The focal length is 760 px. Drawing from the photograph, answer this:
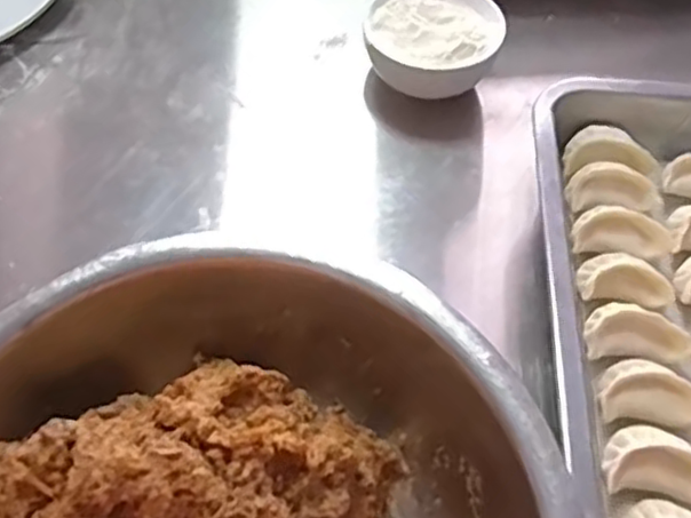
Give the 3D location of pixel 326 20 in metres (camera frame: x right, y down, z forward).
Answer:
(-0.015, -0.192, 0.586)

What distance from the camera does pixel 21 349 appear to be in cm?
35.7

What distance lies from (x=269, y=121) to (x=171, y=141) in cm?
7.2

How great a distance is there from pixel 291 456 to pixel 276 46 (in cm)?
34.3

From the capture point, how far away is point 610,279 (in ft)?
1.42

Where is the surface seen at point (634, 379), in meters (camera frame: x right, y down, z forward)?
(0.146, 0.059, 0.398)

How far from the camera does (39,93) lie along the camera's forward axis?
1.787 ft

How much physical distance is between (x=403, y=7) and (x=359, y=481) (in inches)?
12.77

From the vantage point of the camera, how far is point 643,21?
583 millimetres

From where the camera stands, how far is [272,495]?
1.052 ft

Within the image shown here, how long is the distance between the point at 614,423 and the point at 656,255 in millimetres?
106

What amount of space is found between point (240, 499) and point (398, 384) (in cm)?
10.3

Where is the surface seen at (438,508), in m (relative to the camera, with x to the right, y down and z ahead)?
(0.043, 0.113, 0.370)

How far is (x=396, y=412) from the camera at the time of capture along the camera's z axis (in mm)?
391

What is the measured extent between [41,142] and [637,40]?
456 mm

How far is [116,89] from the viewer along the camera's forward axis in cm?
54.8

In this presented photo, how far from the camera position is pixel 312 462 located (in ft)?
1.10

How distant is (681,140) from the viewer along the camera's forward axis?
1.677ft
